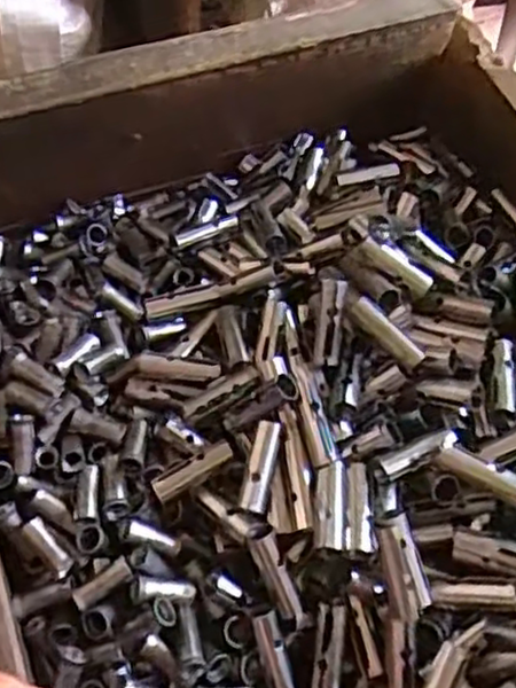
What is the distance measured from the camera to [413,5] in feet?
1.343

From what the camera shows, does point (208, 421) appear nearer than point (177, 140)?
Yes

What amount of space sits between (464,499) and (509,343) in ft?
0.240

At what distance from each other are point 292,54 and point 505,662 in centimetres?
29.6

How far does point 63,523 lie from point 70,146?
0.184 meters

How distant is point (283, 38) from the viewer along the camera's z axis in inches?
15.49

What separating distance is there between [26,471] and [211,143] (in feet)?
0.672

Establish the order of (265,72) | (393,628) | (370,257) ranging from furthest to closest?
(265,72)
(370,257)
(393,628)

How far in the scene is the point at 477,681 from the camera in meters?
0.329

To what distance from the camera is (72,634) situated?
0.327 meters

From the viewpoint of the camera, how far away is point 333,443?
13.18 inches

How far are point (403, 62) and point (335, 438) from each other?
22.3 cm

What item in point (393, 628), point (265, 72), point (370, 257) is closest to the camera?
point (393, 628)

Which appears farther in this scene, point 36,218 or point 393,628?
point 36,218

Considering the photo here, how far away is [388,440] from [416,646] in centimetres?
8.0

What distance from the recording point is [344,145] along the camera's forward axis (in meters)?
0.454

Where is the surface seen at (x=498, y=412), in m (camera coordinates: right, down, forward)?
(0.103, 0.029, 0.344)

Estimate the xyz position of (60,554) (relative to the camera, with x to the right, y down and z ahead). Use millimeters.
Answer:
(-81, 86, 331)

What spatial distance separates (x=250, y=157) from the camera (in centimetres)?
45.8

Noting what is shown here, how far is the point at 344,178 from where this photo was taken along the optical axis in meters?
0.429

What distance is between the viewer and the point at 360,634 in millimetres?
330

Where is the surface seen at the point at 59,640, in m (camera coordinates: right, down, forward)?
(-0.080, 0.118, 0.327)
